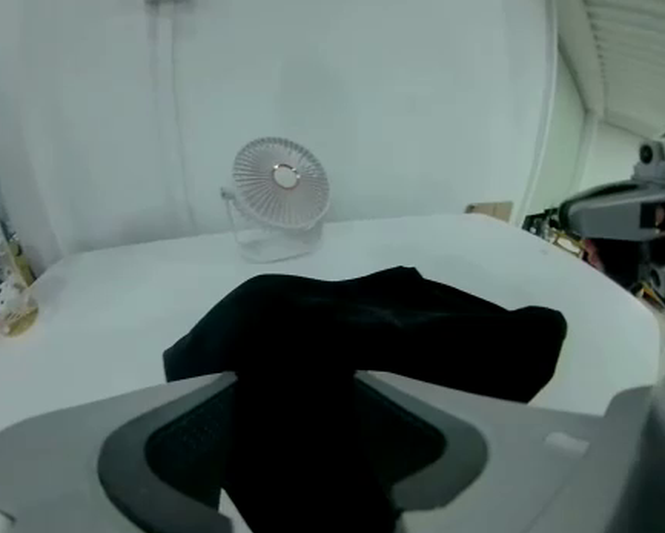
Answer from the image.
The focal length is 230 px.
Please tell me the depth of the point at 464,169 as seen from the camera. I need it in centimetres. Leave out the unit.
81.5
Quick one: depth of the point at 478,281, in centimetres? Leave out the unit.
34.8
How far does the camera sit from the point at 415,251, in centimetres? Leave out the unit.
42.2
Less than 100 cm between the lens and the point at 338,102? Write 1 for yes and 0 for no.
1
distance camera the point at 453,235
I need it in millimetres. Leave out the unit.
509
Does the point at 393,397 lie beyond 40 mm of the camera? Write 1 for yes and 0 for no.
1
